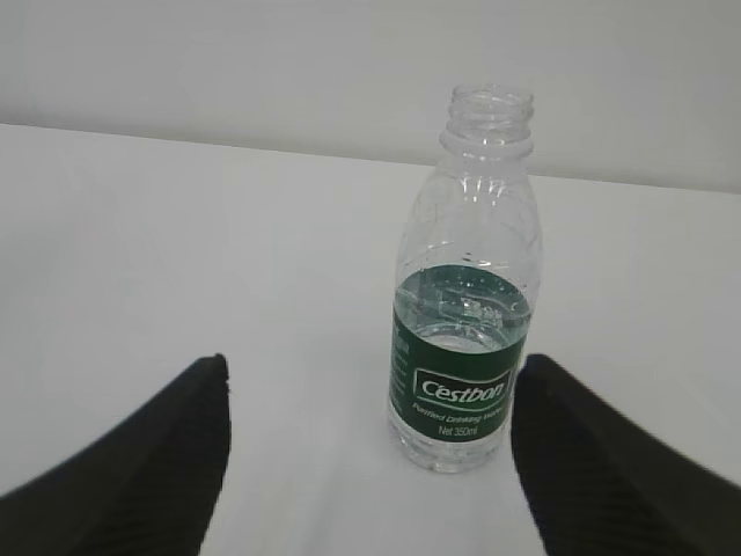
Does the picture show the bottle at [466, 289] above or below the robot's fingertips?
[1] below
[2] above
2
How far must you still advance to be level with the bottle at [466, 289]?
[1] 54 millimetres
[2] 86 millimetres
2
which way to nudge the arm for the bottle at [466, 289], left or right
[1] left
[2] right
2
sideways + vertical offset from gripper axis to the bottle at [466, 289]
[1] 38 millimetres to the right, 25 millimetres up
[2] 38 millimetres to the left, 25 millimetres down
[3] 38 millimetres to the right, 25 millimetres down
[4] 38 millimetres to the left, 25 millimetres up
3
